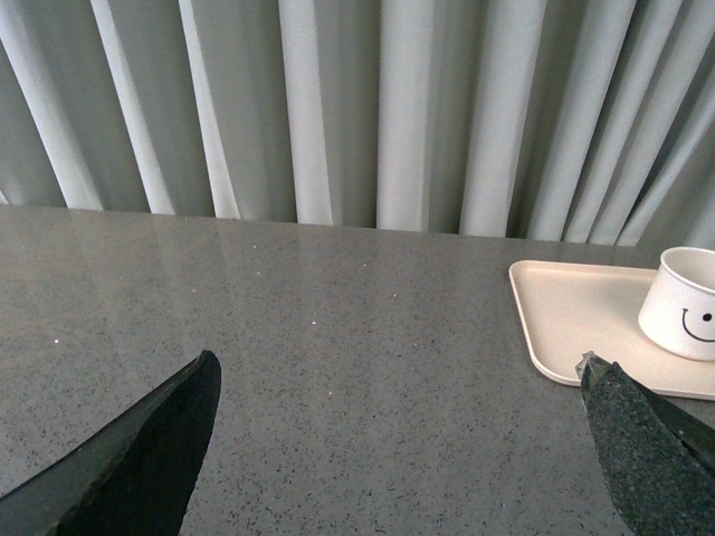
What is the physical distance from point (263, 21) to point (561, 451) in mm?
595

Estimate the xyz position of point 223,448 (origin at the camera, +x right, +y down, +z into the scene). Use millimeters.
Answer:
(-105, 137, 350)

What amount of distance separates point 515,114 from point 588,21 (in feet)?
0.40

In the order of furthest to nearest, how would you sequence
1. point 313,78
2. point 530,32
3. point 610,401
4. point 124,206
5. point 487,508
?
point 124,206 > point 313,78 > point 530,32 > point 487,508 > point 610,401

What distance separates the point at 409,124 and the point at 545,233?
0.883ft

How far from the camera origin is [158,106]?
2.101 ft

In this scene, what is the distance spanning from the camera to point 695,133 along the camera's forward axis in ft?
1.80

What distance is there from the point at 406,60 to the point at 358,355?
0.37 metres

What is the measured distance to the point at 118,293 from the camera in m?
0.54

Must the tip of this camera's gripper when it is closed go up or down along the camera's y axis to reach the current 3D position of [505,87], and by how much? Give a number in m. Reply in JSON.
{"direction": "up", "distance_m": 0.255}

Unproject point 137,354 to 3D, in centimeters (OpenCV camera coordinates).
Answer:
(-22.0, 8.0, 44.6)

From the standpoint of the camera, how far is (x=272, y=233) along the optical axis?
68.9 cm

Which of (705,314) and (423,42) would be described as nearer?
(705,314)

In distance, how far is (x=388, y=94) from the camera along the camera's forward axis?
583 mm

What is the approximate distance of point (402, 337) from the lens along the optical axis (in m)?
0.47

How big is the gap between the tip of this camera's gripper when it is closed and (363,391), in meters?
0.32

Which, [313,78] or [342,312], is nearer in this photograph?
[342,312]

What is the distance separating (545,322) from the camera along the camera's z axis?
1.638ft

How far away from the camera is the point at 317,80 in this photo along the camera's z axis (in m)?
0.57

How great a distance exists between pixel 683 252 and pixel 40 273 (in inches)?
30.12

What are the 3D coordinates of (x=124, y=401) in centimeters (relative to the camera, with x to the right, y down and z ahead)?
(-20.6, 11.2, 39.3)

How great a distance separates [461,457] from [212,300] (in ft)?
1.09

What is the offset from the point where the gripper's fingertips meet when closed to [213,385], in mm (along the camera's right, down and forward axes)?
(-40, 3, -5)

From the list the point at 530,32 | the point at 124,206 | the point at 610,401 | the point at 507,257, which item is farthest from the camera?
the point at 124,206

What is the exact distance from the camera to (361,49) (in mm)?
587

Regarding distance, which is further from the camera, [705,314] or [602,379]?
[705,314]

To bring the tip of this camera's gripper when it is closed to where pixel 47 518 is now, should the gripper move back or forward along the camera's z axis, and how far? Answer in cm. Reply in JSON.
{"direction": "back", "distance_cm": 4.5}
